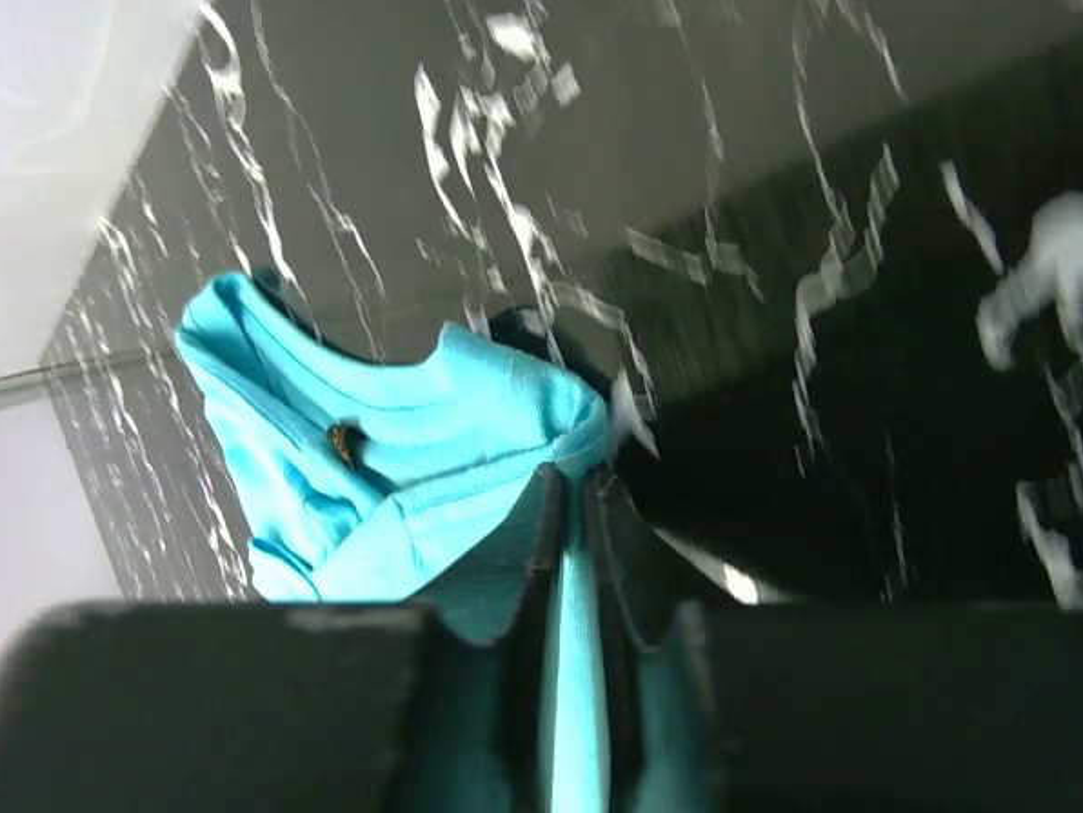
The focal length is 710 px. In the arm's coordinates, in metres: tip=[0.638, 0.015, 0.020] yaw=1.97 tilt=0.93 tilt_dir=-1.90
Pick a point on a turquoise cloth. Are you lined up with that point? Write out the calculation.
Turquoise cloth: at (458, 426)
Where the gripper would land if lowered vertically: (573, 477)
Error right in the picture ≈ -0.043 m
Error up in the picture ≈ 0.000 m
Picture right, in the arm's axes = (cos(yaw), sin(yaw)) = (cos(1.97), sin(1.97)) = (-0.389, 0.921)
Picture up, in the arm's axes = (-sin(yaw), cos(yaw)) = (-0.921, -0.389)
Move = error right · picture right + error up · picture up = -0.043 · (-0.389, 0.921) + 0.000 · (-0.921, -0.389) = (0.017, -0.040) m
New position = tip + move = (0.638, 0.015) + (0.017, -0.040) = (0.655, -0.025) m
Distance to move = √(0.017² + (-0.040)²) = 0.043 m
Lined up (within 0.02 m)? 0.043 ≥ 0.02, so no
